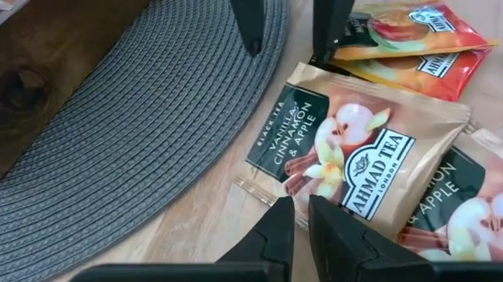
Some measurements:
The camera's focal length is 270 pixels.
Prompt: Give the two-axis move, ignoring depth, that centers the gripper on the top orange sachet at (x=393, y=29). Reply in plain English.
Response: 1.9 inches to the right and 2.7 inches up, then it's aligned.

